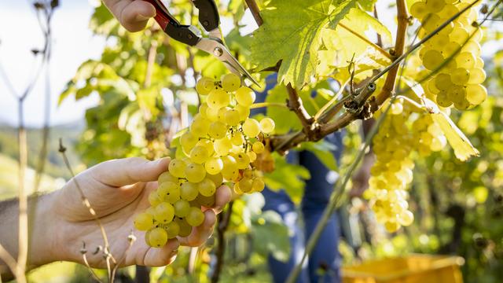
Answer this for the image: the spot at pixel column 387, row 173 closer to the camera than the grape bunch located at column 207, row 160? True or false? false
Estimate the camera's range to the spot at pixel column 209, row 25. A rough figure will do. 67 cm or so.
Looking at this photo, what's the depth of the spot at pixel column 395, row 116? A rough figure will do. Approximately 79 cm.
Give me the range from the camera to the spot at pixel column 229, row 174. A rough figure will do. Close to 65 cm.
